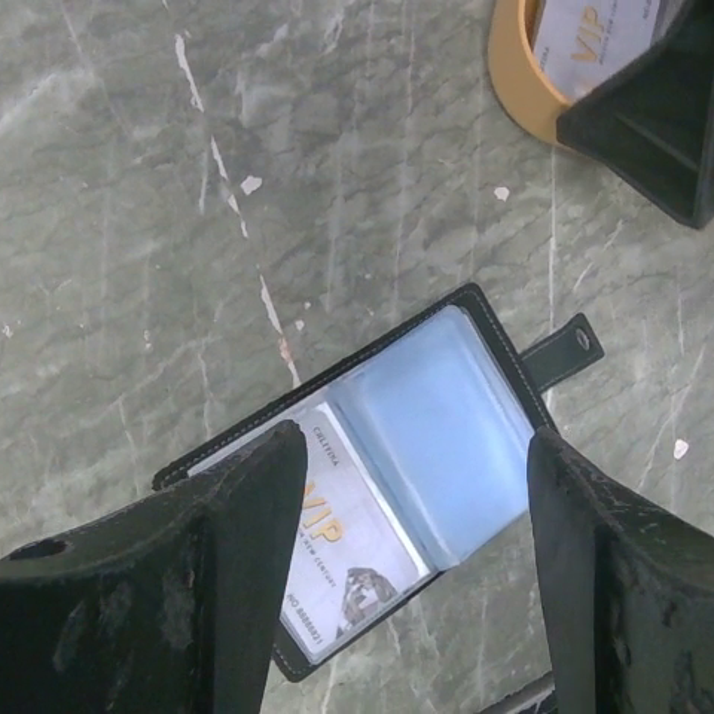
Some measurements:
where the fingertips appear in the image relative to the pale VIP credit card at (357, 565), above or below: above
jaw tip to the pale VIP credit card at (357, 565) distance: 14 centimetres
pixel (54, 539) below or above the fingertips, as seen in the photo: below
